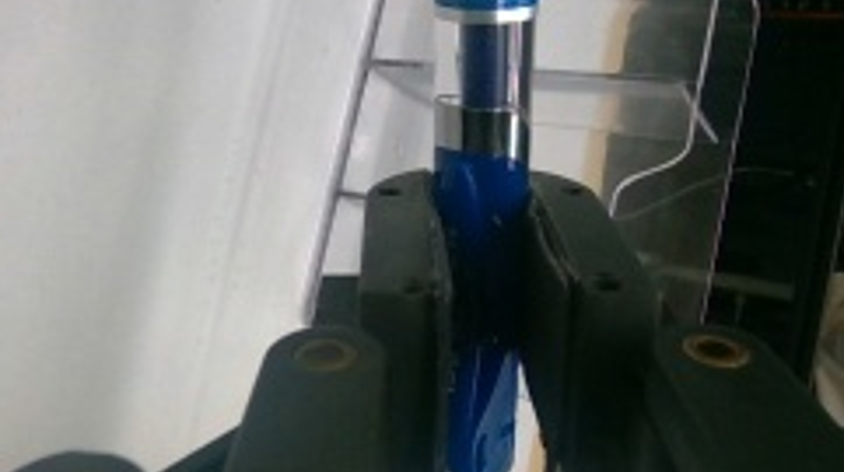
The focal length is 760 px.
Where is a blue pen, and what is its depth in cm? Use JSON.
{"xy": [492, 89], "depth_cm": 9.1}
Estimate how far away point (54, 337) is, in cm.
15.8
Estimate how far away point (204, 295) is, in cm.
19.3
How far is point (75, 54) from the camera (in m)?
0.153
